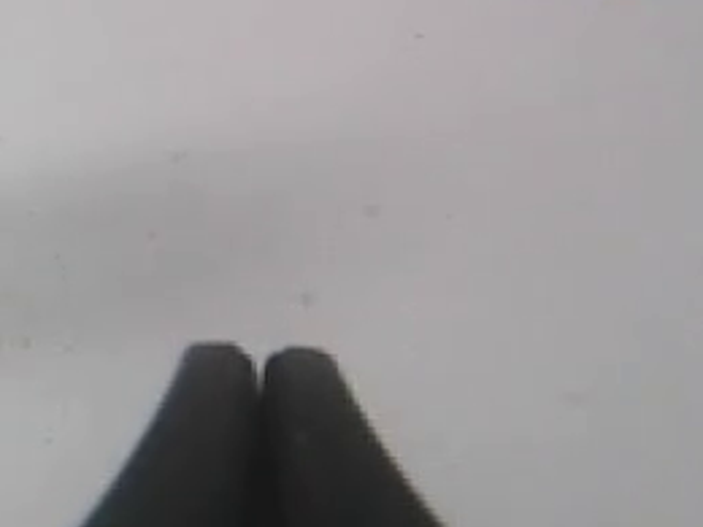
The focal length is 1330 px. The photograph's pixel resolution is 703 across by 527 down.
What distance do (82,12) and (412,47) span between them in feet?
0.43

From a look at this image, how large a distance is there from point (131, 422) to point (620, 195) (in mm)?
155

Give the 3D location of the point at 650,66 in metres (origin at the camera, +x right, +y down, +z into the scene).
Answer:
(0.097, -0.065, 0.439)

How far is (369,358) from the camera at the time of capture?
355 mm

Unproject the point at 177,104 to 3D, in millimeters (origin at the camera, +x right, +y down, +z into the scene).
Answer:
(-59, -53, 445)

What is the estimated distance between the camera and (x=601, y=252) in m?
0.38

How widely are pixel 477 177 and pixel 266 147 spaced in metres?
0.07

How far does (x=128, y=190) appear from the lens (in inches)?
16.28

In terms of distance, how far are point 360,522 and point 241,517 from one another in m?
0.01

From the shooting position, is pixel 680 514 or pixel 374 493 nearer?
pixel 374 493

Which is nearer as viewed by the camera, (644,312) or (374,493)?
(374,493)

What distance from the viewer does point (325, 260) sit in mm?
383

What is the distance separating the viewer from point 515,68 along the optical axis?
444mm

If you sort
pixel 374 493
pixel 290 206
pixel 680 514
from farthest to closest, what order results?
pixel 290 206
pixel 680 514
pixel 374 493

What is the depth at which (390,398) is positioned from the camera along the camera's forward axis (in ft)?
1.13

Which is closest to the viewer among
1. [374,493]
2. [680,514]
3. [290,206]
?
[374,493]

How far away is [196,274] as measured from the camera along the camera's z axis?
1.255 ft

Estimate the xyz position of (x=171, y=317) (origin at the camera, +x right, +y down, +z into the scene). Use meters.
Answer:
(-0.050, 0.015, 0.371)

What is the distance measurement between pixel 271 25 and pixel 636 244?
165 mm

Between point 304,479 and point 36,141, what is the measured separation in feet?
1.18

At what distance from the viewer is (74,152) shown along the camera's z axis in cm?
42.9

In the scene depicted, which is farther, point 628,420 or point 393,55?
point 393,55

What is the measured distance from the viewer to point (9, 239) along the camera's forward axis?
1.313 feet
